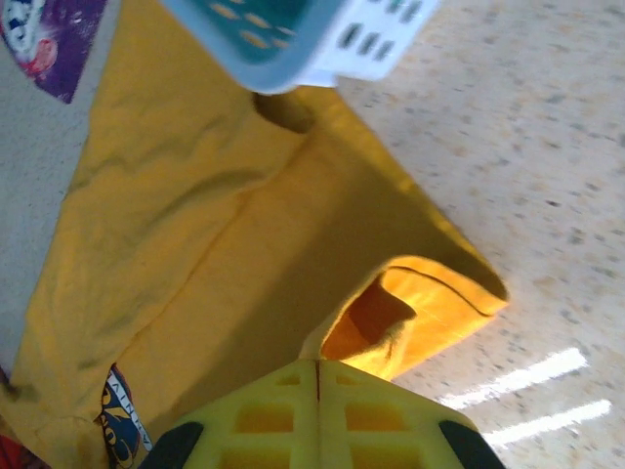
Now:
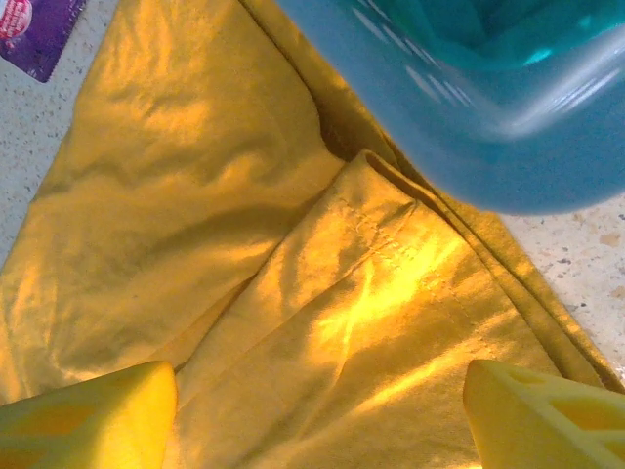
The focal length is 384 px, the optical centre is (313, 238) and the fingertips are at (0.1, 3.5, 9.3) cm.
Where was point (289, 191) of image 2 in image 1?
[240, 153]
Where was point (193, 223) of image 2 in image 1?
[180, 195]
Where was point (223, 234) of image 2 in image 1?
[198, 195]
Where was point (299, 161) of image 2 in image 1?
[243, 128]
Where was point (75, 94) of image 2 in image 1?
[89, 108]
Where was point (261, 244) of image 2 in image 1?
[225, 197]
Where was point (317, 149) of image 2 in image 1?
[253, 115]
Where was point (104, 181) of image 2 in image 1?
[114, 172]
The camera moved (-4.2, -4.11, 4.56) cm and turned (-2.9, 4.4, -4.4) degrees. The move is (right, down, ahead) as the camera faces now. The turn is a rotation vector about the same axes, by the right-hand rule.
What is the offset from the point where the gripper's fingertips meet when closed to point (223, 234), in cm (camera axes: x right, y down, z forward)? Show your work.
Same point in image 1: (198, 195)
Lens distortion: small
Without the rotation = (198, 195) rotated by (2.9, -4.4, 4.4) degrees = (169, 164)
Parallax in y = 164 − 234 = -70 px
Pixels from centre = 164 − 238 = -74 px
Depth = (focal length × move down − pixels from centre × move ahead) ÷ parallax = (384 × (-4.11) − (-74) × 4.56) ÷ (-70) = (-1578.24 − (-337.44)) ÷ (-70) = -1240.8 ÷ (-70) = 17.7 cm
Right of the camera = (x − centre x) × depth ÷ focal length = (223 − 313) × 17.7 ÷ 384 = -4.1 cm
Down from the camera = (y − centre y) × depth ÷ focal length = (234 − 238) × 17.7 ÷ 384 = -0.2 cm
From the fingertips = (right, down, depth) − fingertips = (-4.1, -0.2, 17.7) − (0.1, 3.5, 9.3) = (-4.2, -3.7, 8.4) cm
Between the fingers? no
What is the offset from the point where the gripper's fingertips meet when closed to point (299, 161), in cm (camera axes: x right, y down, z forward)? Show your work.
Same point in image 1: (243, 128)
Lens distortion: small
Without the rotation = (243, 128) rotated by (2.9, -4.4, 4.4) degrees = (220, 98)
Parallax in x = 220 − 299 = -79 px
Pixels from centre = 220 − 313 = -93 px
Depth = (focal length × move right − pixels from centre × move ahead) ÷ parallax = (384 × (-4.2) − (-93) × 4.56) ÷ (-79) = (-1612.8 − (-424.08)) ÷ (-79) = -1188.72 ÷ (-79) = 15.0 cm
Right of the camera = (x − centre x) × depth ÷ focal length = (299 − 313) × 15.0 ÷ 384 = -0.5 cm
Down from the camera = (y − centre y) × depth ÷ focal length = (161 − 238) × 15.0 ÷ 384 = -3.0 cm
From the fingertips = (right, down, depth) − fingertips = (-0.5, -3.0, 15.0) − (0.1, 3.5, 9.3) = (-0.6, -6.5, 5.7) cm
Between the fingers? no
